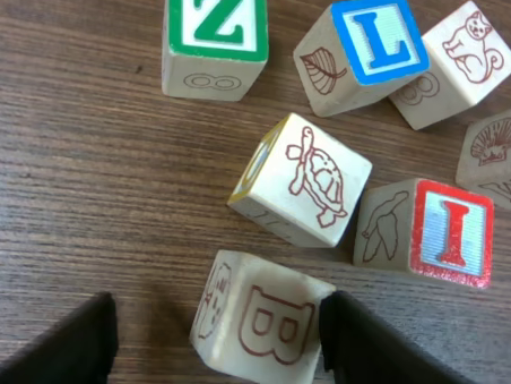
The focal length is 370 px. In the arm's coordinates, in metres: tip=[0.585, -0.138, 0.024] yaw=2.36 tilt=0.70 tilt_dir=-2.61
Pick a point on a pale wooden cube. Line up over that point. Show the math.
Pale wooden cube: at (300, 186)
Where the gripper would land: (220, 310)
Error right in the picture ≈ 0.023 m
Error up in the picture ≈ 0.035 m
Picture right, in the arm's axes = (cos(yaw), sin(yaw)) = (cos(2.36), sin(2.36)) = (-0.710, 0.704)
Picture up, in the arm's axes = (-sin(yaw), cos(yaw)) = (-0.704, -0.710)
Move = error right × picture right + error up × picture up = 0.023 × (-0.710, 0.704) + 0.035 × (-0.704, -0.710) = (-0.041, -0.009) m
New position = tip + move = (0.585, -0.138) + (-0.041, -0.009) = (0.544, -0.147) m
Length of the move = √((-0.041)² + (-0.009)²) = 0.042 m
Lined up before moving (within 0.02 m)? 0.042 ≥ 0.02, so no
